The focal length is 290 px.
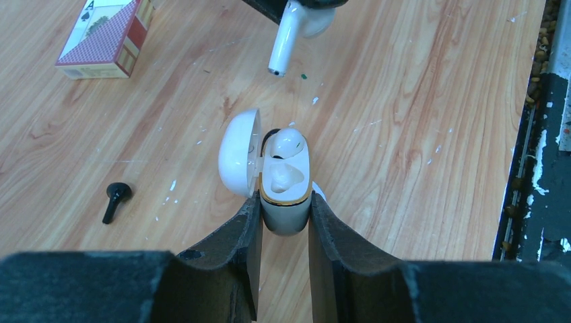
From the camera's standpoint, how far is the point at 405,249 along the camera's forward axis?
17.4cm

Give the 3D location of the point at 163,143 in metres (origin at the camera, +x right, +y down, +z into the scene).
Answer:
(-0.102, -0.017, 0.233)

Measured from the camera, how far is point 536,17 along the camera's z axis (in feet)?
0.720

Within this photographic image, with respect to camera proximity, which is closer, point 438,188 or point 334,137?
point 438,188

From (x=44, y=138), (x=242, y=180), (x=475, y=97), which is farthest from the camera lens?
(x=44, y=138)

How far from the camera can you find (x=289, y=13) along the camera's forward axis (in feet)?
0.296

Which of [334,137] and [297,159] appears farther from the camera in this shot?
[334,137]

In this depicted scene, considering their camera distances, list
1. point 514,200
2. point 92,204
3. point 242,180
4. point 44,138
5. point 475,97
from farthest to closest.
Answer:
1. point 44,138
2. point 92,204
3. point 475,97
4. point 514,200
5. point 242,180

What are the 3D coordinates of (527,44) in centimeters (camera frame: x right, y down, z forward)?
(17.4, -8.8, 21.2)

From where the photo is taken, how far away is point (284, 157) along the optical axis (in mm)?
120

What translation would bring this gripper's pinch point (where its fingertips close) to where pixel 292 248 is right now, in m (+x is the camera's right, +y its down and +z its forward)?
(0.003, 0.036, 0.036)

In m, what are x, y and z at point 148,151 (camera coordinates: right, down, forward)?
(-0.115, -0.011, 0.233)

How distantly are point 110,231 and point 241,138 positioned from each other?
0.157 metres

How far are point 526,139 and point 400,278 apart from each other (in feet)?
0.675

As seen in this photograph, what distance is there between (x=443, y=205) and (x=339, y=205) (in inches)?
2.50

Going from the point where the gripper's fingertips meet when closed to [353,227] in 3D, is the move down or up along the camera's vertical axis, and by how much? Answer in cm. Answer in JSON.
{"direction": "down", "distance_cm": 2.2}

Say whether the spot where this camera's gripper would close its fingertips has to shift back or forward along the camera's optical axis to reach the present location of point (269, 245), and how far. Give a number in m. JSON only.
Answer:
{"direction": "forward", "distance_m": 0.039}

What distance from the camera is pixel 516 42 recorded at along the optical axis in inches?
8.43

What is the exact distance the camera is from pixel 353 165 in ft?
0.653

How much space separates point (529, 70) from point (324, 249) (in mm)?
220

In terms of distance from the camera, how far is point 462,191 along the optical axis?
0.592 feet

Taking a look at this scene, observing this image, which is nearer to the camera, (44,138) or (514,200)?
(514,200)

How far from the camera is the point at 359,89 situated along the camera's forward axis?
22.2 centimetres

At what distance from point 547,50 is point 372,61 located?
124 millimetres

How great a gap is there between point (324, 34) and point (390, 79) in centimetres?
7.1

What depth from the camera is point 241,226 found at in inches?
3.87

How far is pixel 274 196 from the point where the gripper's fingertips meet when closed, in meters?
0.035
